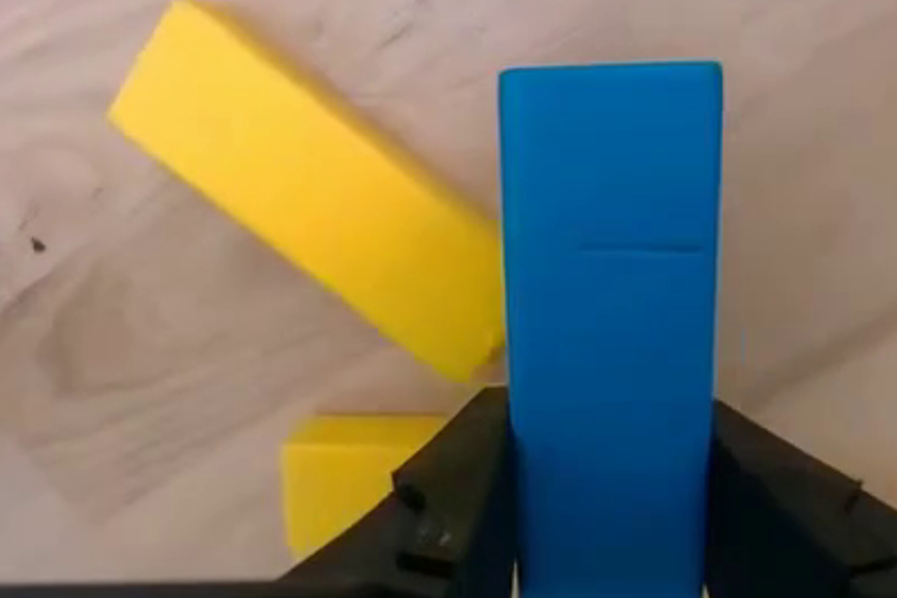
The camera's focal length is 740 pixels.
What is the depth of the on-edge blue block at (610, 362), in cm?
8.7
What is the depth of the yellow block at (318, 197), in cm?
12.7
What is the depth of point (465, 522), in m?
0.068
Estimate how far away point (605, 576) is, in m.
0.094
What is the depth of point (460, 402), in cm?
14.6
